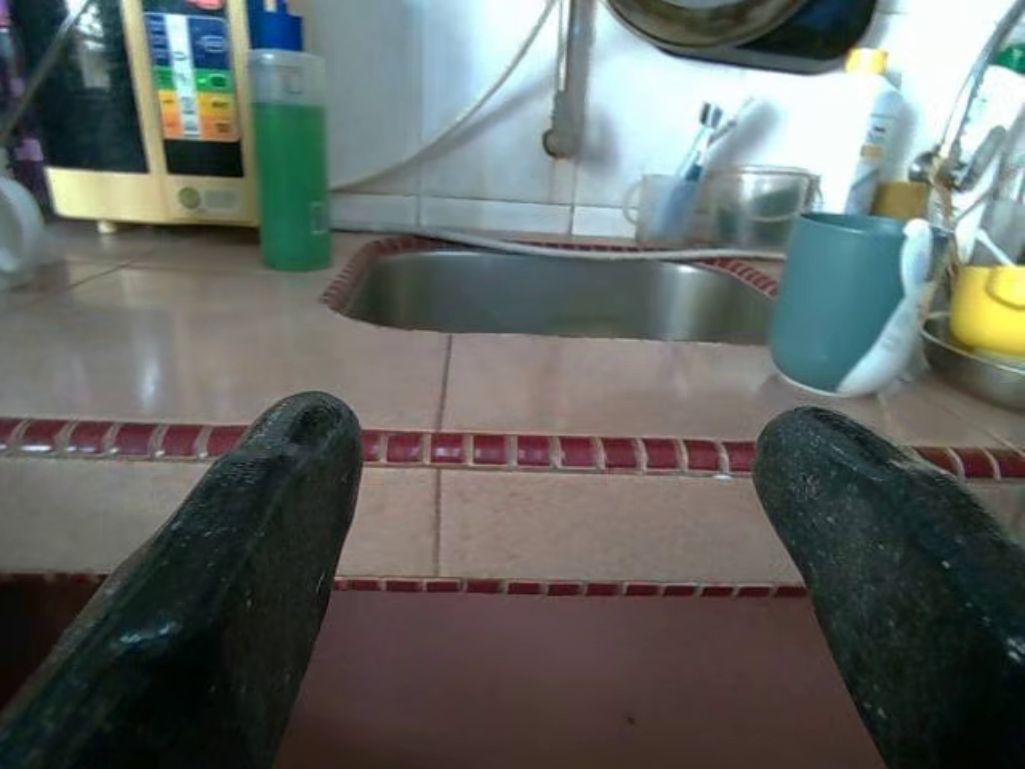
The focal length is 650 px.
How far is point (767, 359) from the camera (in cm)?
42.1
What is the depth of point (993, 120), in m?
0.750
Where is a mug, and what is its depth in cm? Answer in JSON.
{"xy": [856, 271], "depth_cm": 33.4}
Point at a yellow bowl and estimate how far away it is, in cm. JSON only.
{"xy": [987, 311], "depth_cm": 36.6}
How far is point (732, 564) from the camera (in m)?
0.317
